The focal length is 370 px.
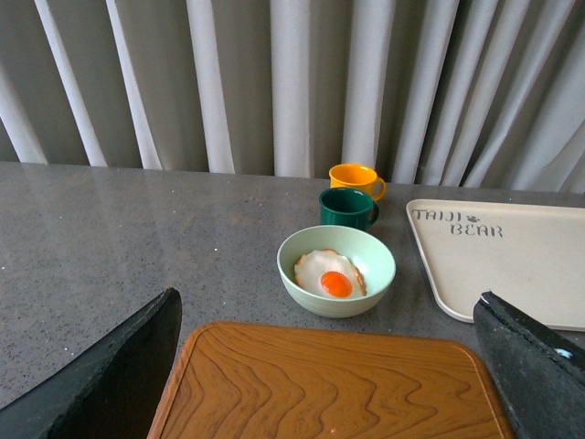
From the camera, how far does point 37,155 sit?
0.724m

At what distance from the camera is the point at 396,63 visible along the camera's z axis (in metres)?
0.587

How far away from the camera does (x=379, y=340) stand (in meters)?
0.359

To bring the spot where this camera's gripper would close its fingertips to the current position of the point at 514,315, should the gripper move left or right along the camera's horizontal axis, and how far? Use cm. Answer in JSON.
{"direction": "right", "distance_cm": 4.4}

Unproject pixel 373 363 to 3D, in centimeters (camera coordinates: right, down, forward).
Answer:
(7.6, 12.8, 33.6)

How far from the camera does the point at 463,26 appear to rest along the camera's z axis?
52.6 cm

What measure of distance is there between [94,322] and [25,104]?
1.682 ft

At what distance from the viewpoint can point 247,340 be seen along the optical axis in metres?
0.354

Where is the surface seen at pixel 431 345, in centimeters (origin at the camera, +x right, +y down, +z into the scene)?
(13.7, 11.8, 35.5)

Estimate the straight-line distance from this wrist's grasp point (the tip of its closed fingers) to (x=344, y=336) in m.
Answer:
0.279

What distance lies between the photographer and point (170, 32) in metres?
0.598

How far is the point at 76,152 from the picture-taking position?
29.74 inches

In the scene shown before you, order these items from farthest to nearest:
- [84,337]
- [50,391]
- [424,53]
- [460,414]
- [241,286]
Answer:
1. [424,53]
2. [241,286]
3. [84,337]
4. [460,414]
5. [50,391]

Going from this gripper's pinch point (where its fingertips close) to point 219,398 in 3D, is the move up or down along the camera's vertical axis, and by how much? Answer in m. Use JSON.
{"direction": "down", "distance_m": 0.123}

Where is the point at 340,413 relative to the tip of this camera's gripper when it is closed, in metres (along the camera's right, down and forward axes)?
(0.031, 0.132, 0.193)

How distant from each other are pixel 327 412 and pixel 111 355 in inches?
10.50

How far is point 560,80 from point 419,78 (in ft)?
0.720

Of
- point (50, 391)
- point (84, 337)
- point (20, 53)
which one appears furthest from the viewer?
point (20, 53)

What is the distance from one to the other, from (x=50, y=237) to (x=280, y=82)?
0.423 metres

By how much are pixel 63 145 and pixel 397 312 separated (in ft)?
2.379

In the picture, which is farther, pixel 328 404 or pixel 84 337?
pixel 84 337

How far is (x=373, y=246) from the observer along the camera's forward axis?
0.433 metres

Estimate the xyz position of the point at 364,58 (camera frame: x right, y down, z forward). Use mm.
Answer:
(114, -259, 567)

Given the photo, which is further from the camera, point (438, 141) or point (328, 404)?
point (438, 141)

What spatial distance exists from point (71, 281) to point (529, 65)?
2.338 ft

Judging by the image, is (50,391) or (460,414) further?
(460,414)

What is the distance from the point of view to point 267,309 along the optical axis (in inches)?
16.04
